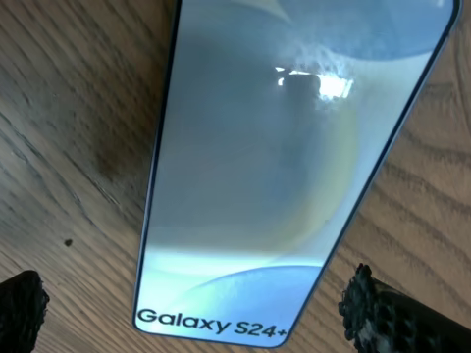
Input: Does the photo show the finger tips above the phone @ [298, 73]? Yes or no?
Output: No.
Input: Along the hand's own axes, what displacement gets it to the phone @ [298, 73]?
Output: Move the gripper 3 centimeters to the right, 6 centimeters up and 3 centimeters forward.
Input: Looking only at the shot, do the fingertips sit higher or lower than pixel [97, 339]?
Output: The fingertips are higher in the shot.
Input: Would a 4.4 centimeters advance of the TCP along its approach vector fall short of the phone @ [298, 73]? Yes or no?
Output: No
